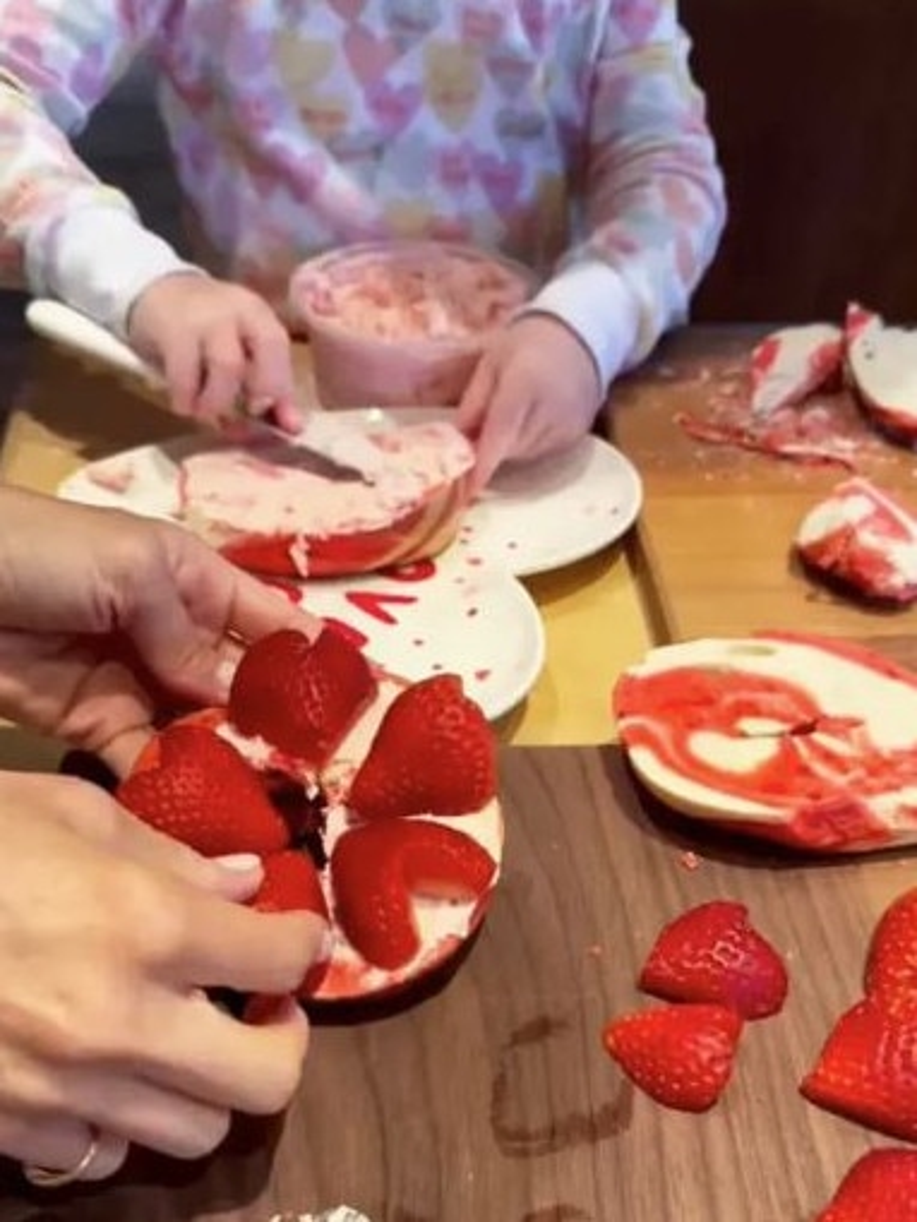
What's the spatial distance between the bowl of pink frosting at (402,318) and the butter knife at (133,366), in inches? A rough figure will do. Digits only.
4
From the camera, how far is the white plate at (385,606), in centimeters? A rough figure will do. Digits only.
103
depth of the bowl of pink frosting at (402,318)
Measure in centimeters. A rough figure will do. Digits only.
116
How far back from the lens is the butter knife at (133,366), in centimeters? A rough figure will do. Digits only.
111
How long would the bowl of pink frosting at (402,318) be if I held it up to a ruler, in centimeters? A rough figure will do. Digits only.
9
